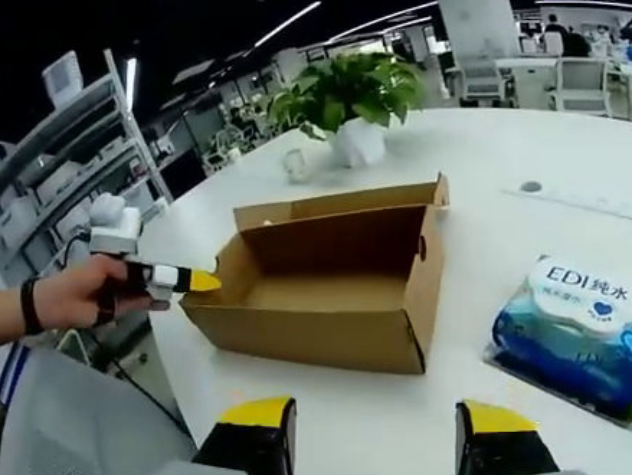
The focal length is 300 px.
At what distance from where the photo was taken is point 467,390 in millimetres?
207

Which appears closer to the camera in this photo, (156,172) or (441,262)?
(441,262)

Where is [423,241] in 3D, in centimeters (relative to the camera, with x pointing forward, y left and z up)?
(26.5, -9.8, -0.3)

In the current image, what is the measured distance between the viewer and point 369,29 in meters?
4.78

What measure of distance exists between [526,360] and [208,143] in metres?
6.13

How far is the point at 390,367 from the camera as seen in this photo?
0.820 feet

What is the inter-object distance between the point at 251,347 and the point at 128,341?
226.8cm

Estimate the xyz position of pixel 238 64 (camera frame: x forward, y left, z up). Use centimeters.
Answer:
(518.6, 167.4, 339.2)

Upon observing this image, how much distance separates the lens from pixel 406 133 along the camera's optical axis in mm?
909

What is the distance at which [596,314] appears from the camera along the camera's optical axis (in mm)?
138

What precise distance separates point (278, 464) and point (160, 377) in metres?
1.91

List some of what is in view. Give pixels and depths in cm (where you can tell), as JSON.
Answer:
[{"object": "blue soft wipes pack", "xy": [576, 328], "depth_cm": 14.6}, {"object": "grey chair", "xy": [72, 465]}]

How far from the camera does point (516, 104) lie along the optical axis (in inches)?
95.02

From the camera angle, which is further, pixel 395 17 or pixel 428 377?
pixel 395 17

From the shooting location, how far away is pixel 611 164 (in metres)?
0.37

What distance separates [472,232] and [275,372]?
31.2 centimetres

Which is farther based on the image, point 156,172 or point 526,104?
point 526,104

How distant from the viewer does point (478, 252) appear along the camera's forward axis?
1.114ft
